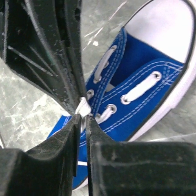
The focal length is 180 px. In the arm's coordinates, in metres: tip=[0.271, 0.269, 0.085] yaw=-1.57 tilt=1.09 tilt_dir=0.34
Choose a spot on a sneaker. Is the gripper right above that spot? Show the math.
Sneaker: pixel (142, 81)
Where the gripper would land: (119, 119)
Error right in the image ≈ 0.042 m
Error up in the image ≈ 0.033 m
Image right, in the arm's axes = (cos(yaw), sin(yaw)) = (cos(-1.57), sin(-1.57)) = (0.001, -1.000)
Image up, in the arm's axes = (-sin(yaw), cos(yaw)) = (1.000, 0.001)
Move = error right × image right + error up × image up = 0.042 × (0.001, -1.000) + 0.033 × (1.000, 0.001) = (0.033, -0.042) m
Target = tip + move = (0.271, 0.269) + (0.033, -0.042) = (0.304, 0.227) m
Length of the move = √(0.033² + (-0.042)²) = 0.053 m
Lined up (within 0.02 m)? 0.053 ≥ 0.02, so no
